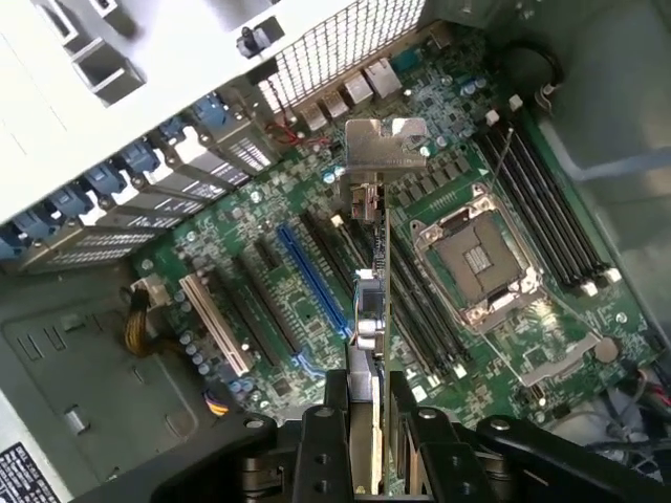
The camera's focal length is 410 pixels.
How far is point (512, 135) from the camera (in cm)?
30.8
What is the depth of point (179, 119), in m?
0.199
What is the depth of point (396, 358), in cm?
32.2
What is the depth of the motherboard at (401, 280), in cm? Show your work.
Physical size ≈ 30.4 cm
Endpoints: (226, 384), (568, 182)
Size in pixels = sqrt((568 - 226)^2 + (384 - 182)^2) = 397 px
Depth = focal length * physical size / size in pixels = 410 * 30.4 / 397 = 31.4 cm
